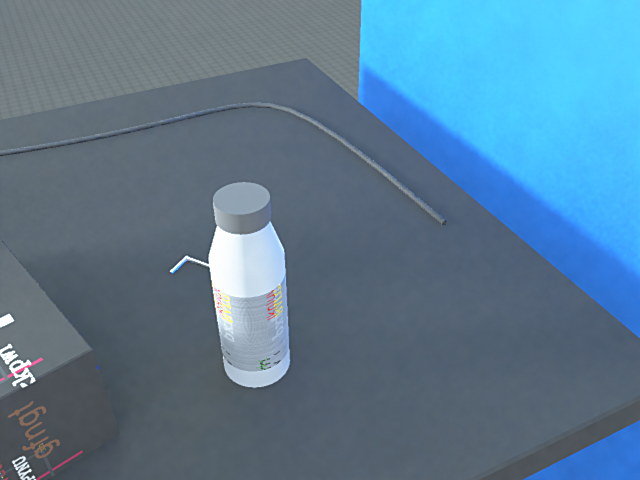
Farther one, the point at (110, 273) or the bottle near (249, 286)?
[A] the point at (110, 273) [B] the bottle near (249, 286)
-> [A] the point at (110, 273)
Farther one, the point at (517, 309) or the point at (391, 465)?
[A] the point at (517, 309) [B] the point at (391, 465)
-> [A] the point at (517, 309)
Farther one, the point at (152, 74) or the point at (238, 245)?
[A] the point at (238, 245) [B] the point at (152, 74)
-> [B] the point at (152, 74)
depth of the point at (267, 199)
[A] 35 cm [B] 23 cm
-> [A] 35 cm
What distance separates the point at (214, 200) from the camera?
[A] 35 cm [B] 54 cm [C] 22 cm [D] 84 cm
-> [A] 35 cm
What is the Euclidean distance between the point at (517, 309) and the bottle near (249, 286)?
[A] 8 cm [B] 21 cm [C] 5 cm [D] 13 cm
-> [B] 21 cm
